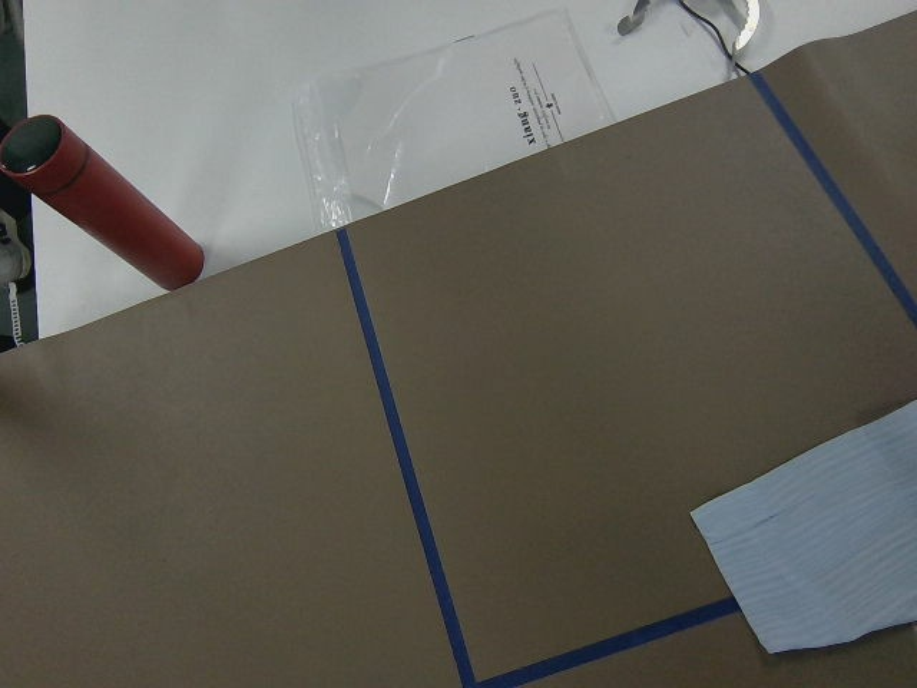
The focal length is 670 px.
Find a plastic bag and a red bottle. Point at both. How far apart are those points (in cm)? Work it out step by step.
Plastic bag: at (446, 116), depth ≈ 74.6 cm
Red bottle: at (101, 201), depth ≈ 59.0 cm
Gap across the image ≈ 32.9 cm
Depth gap = 74.6 - 59.0 = 15.6 cm
Straight-line distance = √(gap across the image² + depth gap²) = √(32.9² + 15.6²) = 36.4 cm
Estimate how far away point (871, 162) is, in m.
0.534
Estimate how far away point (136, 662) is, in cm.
49.8
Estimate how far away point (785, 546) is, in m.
0.449
